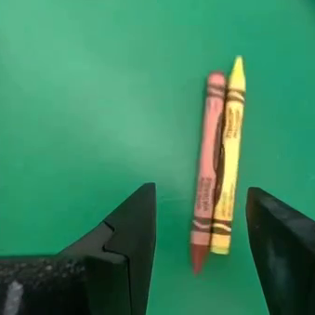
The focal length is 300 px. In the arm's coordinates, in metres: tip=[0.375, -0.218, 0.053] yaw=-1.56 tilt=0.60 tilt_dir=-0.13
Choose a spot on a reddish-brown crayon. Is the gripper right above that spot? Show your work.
Reddish-brown crayon: at (204, 167)
Where the gripper would land: (199, 202)
Offset right in the picture ≈ 0.003 m
Offset up in the picture ≈ 0.014 m
Picture right, in the arm's axes = (cos(yaw), sin(yaw)) = (cos(-1.56), sin(-1.56)) = (0.011, -1.000)
Picture up, in the arm's axes = (-sin(yaw), cos(yaw)) = (1.000, 0.011)
Move = offset right × picture right + offset up × picture up = 0.003 × (0.011, -1.000) + 0.014 × (1.000, 0.011) = (0.014, -0.003) m
New position = tip + move = (0.375, -0.218) + (0.014, -0.003) = (0.389, -0.221) m
Length of the move = √(0.014² + (-0.003)²) = 0.014 m
Lined up (within 0.02 m)? 0.014 < 0.02, so yes
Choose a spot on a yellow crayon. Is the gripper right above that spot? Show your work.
Yellow crayon: at (228, 157)
Where the gripper would land: (199, 202)
Offset right in the picture ≈ 0.012 m
Offset up in the picture ≈ 0.018 m
Picture right, in the arm's axes = (cos(yaw), sin(yaw)) = (cos(-1.56), sin(-1.56)) = (0.011, -1.000)
Picture up, in the arm's axes = (-sin(yaw), cos(yaw)) = (1.000, 0.011)
Move = offset right × picture right + offset up × picture up = 0.012 × (0.011, -1.000) + 0.018 × (1.000, 0.011) = (0.018, -0.012) m
New position = tip + move = (0.375, -0.218) + (0.018, -0.012) = (0.393, -0.230) m
Length of the move = √(0.018² + (-0.012)²) = 0.022 m
Lined up (within 0.02 m)? 0.022 ≥ 0.02, so no
